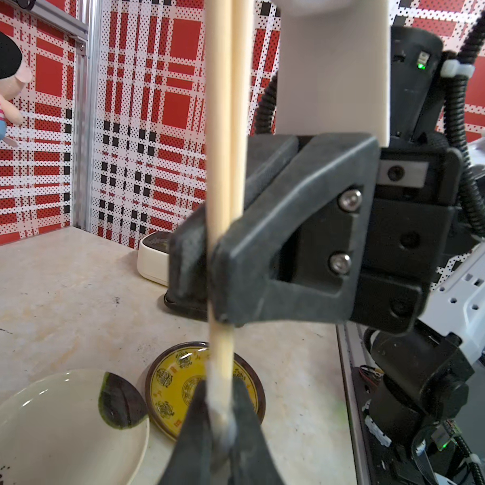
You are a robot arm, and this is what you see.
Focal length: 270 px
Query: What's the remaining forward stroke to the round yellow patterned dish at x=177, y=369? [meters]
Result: I'd say 0.193 meters.
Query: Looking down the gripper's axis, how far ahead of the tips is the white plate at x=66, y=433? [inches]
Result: 3.9 inches along the approach axis.
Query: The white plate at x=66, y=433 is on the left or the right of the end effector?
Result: left
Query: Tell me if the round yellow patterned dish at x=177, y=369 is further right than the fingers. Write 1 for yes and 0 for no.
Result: 0
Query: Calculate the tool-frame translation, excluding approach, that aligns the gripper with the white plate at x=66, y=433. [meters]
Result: Shift 0.150 meters left and 0.195 meters down.
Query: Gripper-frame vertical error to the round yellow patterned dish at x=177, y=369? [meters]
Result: The gripper should go 0.225 meters down.
